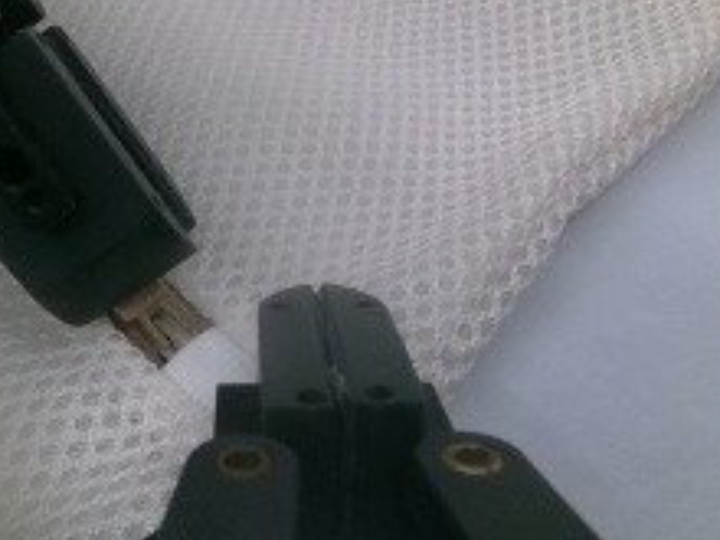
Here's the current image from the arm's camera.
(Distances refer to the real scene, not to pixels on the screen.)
Work out how far the point at (630, 436) is from the point at (132, 211).
Answer: Around 8.6 cm.
Please tell me the depth of the point at (132, 211) as seen from the camera.
Answer: Around 10.3 cm.
What depth would a depth sensor at the camera report for the point at (489, 292)?
Answer: Around 10.7 cm.
How far apart, point to point, are the point at (306, 286) and the point at (489, 292)?
Answer: Around 2.8 cm.
